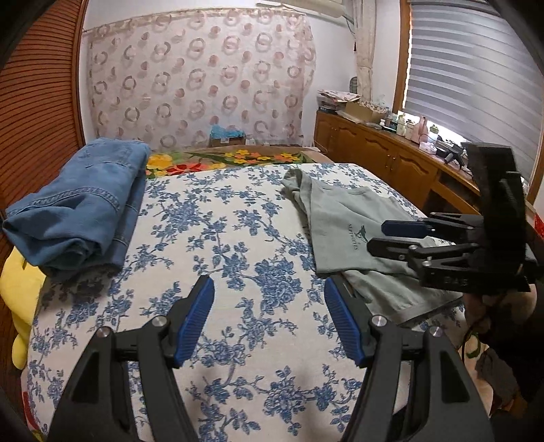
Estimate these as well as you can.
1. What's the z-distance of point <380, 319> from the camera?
about 7.2 cm
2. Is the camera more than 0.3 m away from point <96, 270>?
no
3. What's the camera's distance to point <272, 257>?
about 24.4 cm
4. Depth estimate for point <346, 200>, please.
about 35.9 cm
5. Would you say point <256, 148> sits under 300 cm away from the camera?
yes
